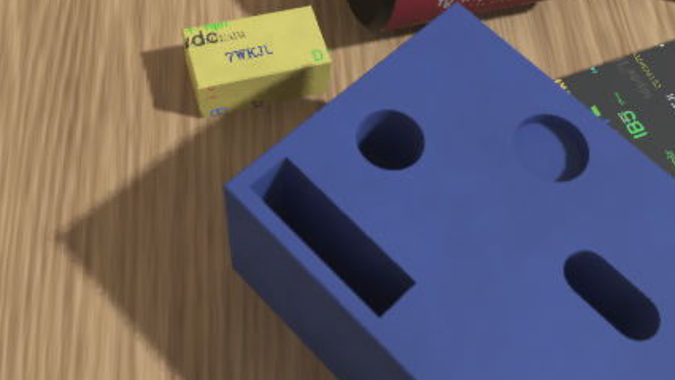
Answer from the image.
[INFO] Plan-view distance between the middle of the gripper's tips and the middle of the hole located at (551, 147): 0.15 m
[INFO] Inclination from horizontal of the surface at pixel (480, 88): 0°
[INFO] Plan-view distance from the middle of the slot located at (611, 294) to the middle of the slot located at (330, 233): 0.09 m
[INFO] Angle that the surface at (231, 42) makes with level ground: 0°
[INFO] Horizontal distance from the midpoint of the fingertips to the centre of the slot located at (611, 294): 0.12 m
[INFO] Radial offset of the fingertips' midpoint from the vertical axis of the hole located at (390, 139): 0.12 m
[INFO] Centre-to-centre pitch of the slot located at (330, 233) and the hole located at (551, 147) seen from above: 0.08 m
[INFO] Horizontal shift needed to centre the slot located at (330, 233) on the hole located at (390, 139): 0.04 m
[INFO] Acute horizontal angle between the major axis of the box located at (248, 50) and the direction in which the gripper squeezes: 16°
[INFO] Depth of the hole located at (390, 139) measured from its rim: 0.03 m
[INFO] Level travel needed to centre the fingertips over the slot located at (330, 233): 0.08 m
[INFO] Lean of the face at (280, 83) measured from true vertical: 0°
